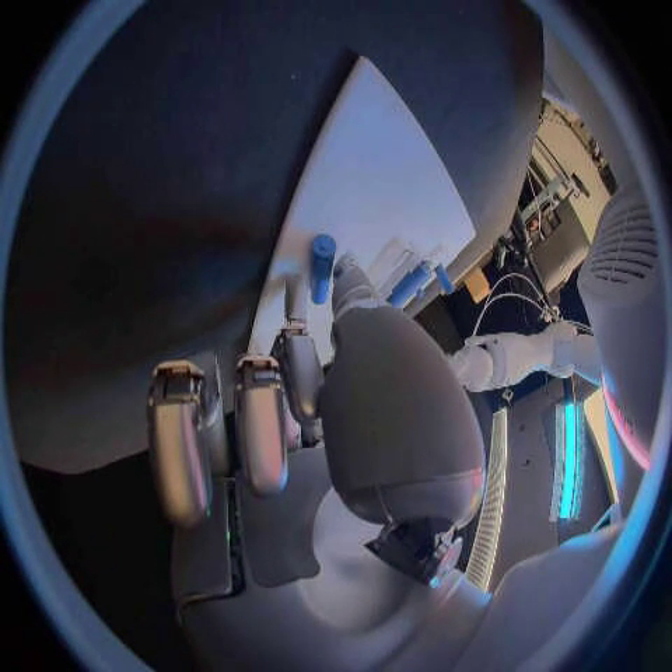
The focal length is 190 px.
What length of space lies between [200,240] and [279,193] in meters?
0.041

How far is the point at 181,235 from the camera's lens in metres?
0.063

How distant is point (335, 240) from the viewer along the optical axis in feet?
0.402

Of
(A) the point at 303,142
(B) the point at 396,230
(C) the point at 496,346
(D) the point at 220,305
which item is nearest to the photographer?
(A) the point at 303,142

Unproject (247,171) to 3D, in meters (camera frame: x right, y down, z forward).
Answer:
(-0.034, -0.053, 0.061)

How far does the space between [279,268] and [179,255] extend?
0.059 meters

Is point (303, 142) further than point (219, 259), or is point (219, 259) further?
point (219, 259)

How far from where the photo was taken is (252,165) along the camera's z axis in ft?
0.198

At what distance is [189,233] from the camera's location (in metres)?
0.065

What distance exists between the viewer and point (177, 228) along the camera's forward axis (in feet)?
0.195

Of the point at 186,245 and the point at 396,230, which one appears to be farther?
the point at 396,230

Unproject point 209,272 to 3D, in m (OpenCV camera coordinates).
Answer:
(-0.066, -0.027, 0.087)

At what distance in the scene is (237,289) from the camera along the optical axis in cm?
11.0

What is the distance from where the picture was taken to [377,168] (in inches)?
3.52

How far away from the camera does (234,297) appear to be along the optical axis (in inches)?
4.48

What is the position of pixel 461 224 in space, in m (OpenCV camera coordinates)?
(0.185, -0.126, 0.215)

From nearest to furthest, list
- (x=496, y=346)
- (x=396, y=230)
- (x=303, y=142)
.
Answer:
1. (x=303, y=142)
2. (x=396, y=230)
3. (x=496, y=346)

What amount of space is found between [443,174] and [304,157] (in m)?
0.119

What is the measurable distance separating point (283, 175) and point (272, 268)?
48 mm

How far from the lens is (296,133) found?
0.192 feet

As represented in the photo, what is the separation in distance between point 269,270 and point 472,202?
0.820 feet

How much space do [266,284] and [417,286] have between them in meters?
0.162

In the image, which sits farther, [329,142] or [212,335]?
[212,335]
